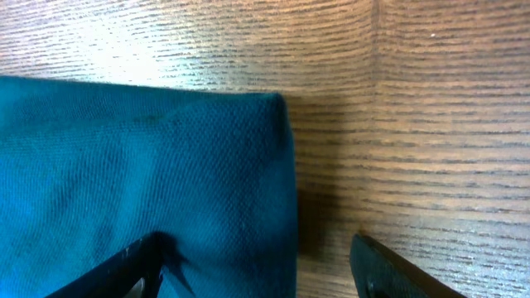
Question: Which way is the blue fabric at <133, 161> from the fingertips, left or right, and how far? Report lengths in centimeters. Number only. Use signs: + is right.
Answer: -4

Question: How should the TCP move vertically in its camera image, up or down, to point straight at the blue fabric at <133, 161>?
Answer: up

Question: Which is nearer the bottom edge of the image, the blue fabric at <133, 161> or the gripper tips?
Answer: the gripper tips

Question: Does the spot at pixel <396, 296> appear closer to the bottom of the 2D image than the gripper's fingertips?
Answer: yes

